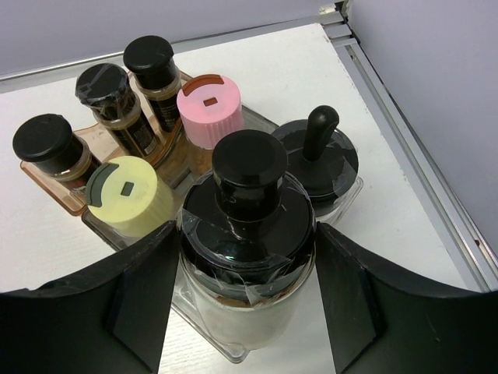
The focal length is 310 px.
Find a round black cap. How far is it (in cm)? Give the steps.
Pixel: (148, 58)
Edge pixels: (135, 74), (171, 46)
Apparent size = √((171 − 135)² + (74 − 46)²) = 46 px
Physical size ≈ 3.6 cm
Distance = focal length × physical size ÷ apparent size = 310 × 3.6 ÷ 46 = 24.3 cm
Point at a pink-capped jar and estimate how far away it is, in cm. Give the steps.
Pixel: (210, 105)
Edge pixels: (184, 129), (242, 118)
Apparent size = √((242 − 184)² + (129 − 118)²) = 59 px
Physical size ≈ 4.3 cm
Distance = focal length × physical size ÷ apparent size = 310 × 4.3 ÷ 59 = 22.6 cm
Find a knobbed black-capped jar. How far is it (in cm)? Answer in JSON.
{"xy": [247, 217], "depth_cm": 11.4}
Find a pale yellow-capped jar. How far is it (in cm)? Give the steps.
Pixel: (128, 198)
Edge pixels: (103, 221), (156, 176)
Apparent size = √((156 − 103)² + (221 − 176)²) = 70 px
Physical size ≈ 4.1 cm
Distance = focal length × physical size ÷ apparent size = 310 × 4.1 ÷ 70 = 18.2 cm
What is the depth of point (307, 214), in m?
0.13
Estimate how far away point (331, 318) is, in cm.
11.7
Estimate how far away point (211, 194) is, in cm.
13.2
